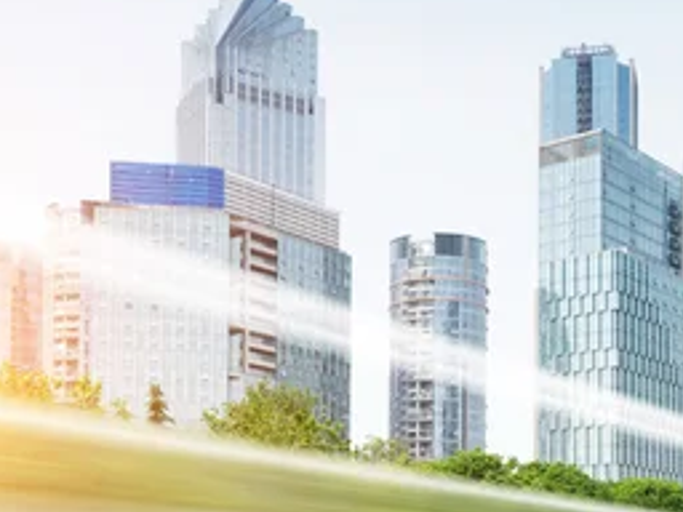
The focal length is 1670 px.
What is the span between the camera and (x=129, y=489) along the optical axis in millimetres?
28615

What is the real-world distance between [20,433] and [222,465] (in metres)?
4.27

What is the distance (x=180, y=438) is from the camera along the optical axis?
30.1 metres

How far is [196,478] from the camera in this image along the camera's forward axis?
29392 mm

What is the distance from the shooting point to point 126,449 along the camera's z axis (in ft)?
95.4

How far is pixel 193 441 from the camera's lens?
99.5 feet

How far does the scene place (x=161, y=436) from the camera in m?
29.4

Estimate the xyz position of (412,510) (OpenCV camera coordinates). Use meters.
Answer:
(1.44, 5.18, 33.76)

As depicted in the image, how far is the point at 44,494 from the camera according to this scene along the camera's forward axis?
26531mm

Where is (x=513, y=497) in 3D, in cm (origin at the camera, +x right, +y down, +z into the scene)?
(385, 541, 3704)

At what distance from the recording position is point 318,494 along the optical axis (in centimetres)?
3172

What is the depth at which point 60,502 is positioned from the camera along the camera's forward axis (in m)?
27.0

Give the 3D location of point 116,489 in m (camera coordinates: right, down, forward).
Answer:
(-3.81, 3.96, 28.47)
